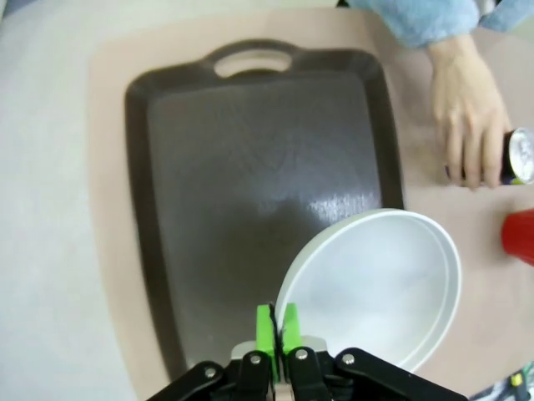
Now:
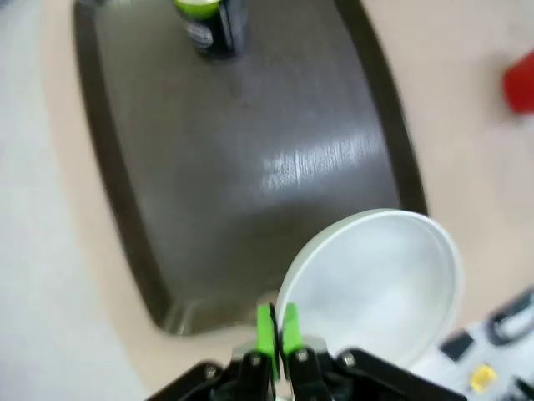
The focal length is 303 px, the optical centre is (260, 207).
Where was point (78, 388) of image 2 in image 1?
out of view
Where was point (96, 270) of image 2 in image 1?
[123, 351]
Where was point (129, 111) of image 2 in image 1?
[170, 236]
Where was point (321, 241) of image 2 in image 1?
moved
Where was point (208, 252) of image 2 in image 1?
[220, 355]
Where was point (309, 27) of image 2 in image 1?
[334, 183]
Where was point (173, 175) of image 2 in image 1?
[201, 296]
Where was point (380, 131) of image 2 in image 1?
hidden
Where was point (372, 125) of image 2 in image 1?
hidden
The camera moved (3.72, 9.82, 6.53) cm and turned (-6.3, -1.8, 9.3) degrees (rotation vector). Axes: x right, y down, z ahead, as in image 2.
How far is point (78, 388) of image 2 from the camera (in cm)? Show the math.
In image 1: out of view, so can't triangulate
Depth ≈ 28.1 cm
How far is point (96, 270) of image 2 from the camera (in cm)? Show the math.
In image 1: (123, 351)
Lens distortion: too large to triangulate
Depth ≈ 26.8 cm
